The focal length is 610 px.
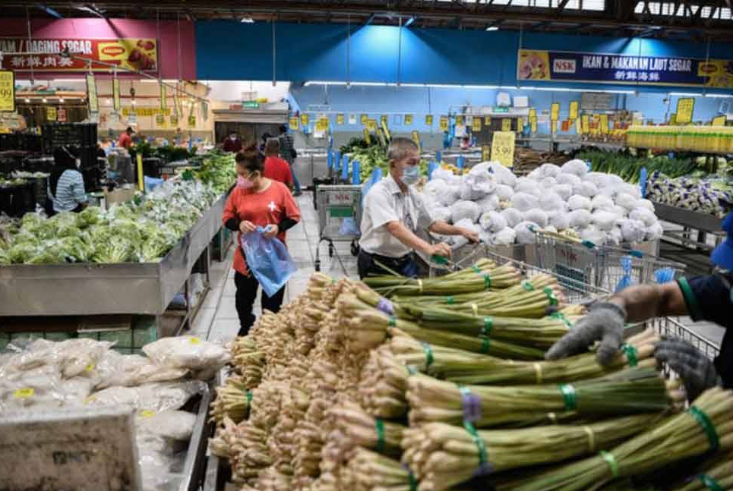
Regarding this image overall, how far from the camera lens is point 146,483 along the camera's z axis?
2.23 metres

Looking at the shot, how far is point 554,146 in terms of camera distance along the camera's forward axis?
1445cm

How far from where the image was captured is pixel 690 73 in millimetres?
16621

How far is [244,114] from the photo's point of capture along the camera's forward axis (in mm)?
18367

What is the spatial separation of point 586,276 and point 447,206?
2.20m

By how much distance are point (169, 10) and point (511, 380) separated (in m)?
14.4

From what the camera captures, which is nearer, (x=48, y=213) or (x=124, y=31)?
(x=48, y=213)

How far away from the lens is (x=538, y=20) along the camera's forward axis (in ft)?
48.6

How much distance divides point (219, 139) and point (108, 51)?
5765mm

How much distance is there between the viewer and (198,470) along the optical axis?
7.84 ft

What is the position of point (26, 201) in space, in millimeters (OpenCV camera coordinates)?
(-5752, -746, 10361)

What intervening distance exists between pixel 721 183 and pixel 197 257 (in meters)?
6.90

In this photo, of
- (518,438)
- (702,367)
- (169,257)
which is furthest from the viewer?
(169,257)

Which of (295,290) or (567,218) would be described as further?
(295,290)

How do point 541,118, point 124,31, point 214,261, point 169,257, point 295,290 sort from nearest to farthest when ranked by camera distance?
point 169,257
point 295,290
point 214,261
point 124,31
point 541,118

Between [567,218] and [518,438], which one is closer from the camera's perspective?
[518,438]

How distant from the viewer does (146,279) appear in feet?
13.6

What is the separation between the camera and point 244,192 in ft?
16.5

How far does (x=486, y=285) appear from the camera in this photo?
2.08 m

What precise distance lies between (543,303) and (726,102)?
77.5ft

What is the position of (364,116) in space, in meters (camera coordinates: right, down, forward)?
(-0.04, -3.23, 15.33)

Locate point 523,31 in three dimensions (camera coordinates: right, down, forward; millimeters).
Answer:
(4156, -5661, 16171)

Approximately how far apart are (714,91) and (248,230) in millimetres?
16922
